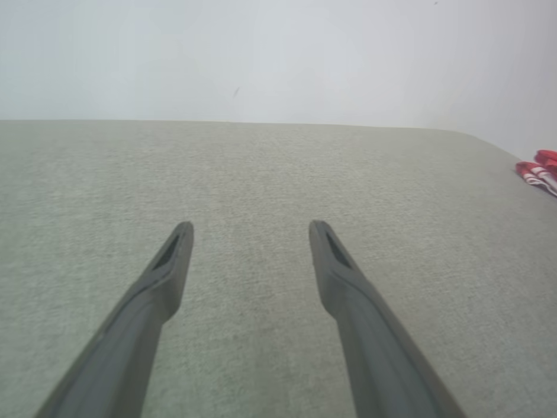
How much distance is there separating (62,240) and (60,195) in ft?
0.157

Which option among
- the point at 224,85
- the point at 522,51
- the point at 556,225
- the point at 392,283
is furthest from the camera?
the point at 522,51

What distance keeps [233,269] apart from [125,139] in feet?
0.647

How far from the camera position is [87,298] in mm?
136

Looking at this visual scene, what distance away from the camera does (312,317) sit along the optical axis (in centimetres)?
16.1

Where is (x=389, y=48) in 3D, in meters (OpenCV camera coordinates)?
(0.221, -0.321, 0.600)

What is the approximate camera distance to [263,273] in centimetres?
17.5

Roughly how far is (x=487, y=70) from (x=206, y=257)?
843 mm

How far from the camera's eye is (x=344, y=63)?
58.4 cm

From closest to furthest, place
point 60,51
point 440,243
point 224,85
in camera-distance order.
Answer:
point 440,243, point 60,51, point 224,85

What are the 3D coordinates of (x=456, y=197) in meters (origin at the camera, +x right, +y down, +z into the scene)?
(0.178, -0.011, 0.302)

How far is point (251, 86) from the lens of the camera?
542 millimetres

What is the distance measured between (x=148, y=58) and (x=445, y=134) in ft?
1.693

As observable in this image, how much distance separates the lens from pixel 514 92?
78.8cm

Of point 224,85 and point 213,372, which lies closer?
point 213,372

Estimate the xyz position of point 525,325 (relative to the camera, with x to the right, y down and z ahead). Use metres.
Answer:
(0.164, 0.077, 0.195)

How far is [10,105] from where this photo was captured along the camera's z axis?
0.406 metres

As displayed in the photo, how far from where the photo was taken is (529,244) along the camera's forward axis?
0.874 feet

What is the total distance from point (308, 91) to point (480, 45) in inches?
16.28

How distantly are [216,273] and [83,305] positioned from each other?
7.2 cm

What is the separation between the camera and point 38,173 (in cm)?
20.5

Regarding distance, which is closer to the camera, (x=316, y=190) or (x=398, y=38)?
(x=316, y=190)

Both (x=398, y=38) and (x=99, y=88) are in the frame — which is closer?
(x=99, y=88)
